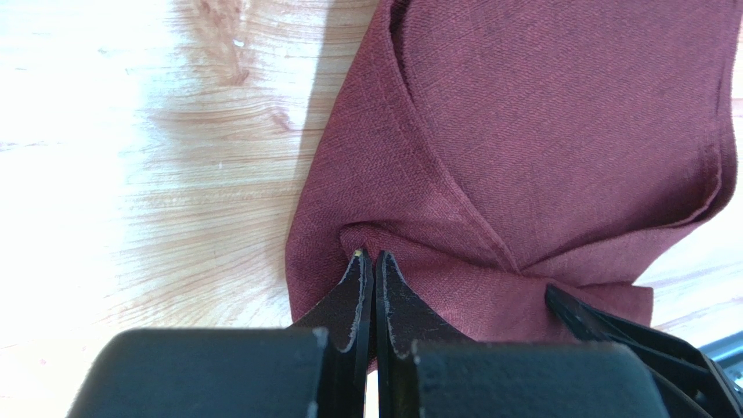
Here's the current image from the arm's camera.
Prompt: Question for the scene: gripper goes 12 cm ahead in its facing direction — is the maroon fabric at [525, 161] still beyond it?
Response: no

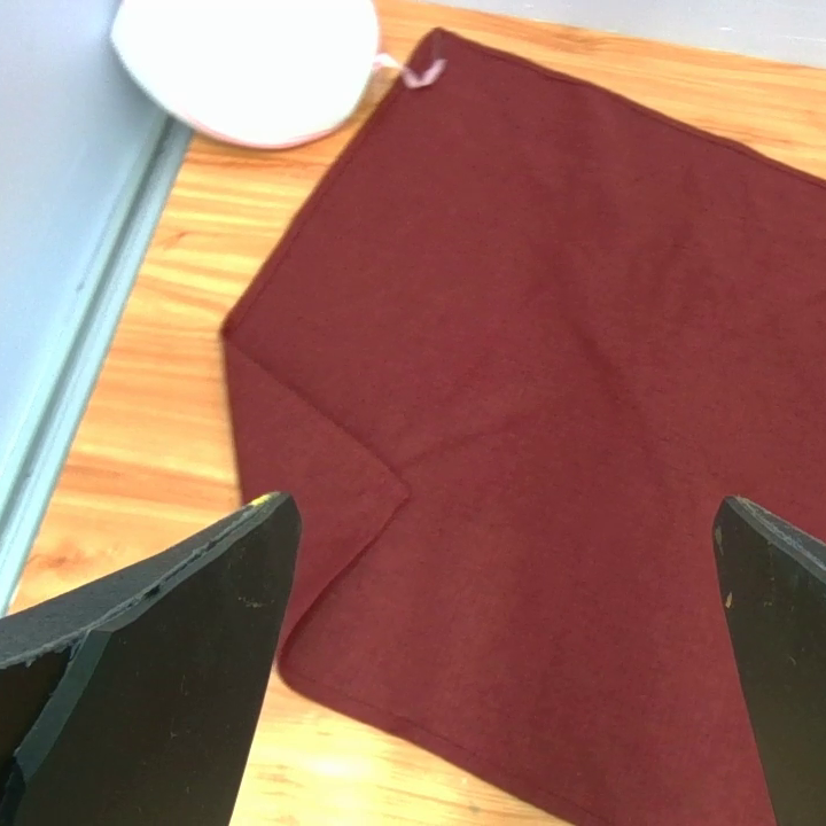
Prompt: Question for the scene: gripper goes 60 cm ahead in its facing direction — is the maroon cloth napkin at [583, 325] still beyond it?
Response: no

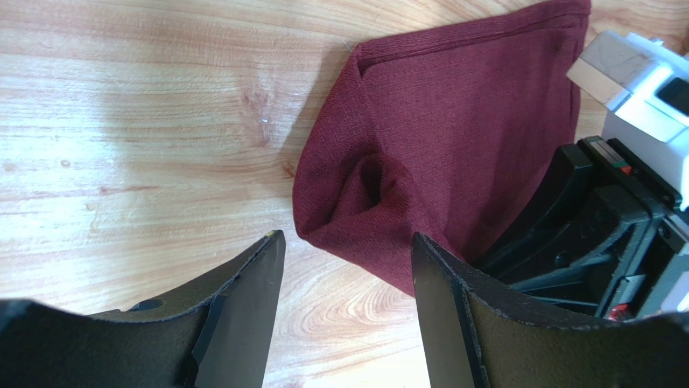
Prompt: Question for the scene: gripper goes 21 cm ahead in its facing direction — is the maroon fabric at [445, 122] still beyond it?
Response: no

